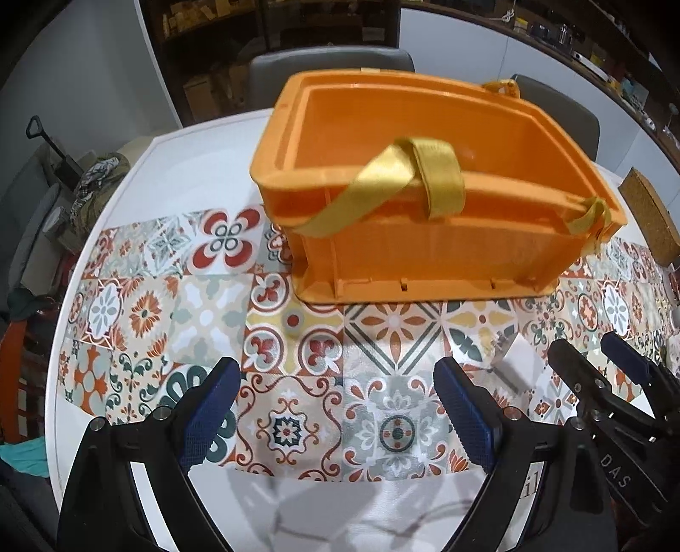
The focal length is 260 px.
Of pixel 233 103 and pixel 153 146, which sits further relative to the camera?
pixel 233 103

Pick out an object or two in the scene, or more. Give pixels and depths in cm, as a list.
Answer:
- orange plastic crate [425,246]: 17.3 cm
- round white table [170,170]: 36.8 cm

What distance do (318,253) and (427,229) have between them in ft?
0.253

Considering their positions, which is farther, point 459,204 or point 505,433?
point 459,204

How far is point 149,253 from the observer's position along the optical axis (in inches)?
11.15

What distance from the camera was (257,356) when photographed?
8.71 inches

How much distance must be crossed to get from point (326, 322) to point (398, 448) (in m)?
0.129

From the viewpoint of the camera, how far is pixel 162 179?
357 mm

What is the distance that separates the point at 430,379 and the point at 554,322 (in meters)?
0.172

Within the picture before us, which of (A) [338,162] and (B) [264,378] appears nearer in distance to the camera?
(B) [264,378]

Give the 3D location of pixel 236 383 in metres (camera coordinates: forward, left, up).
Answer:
(0.108, 0.046, -0.043)

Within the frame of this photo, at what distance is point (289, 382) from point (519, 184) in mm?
222

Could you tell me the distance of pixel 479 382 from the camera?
0.663 ft

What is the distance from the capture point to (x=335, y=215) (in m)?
0.124

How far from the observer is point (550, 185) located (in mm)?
198

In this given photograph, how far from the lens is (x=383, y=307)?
0.239 metres

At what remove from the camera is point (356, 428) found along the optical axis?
0.632 ft

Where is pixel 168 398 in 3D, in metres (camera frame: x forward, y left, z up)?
(0.202, 0.165, -0.108)
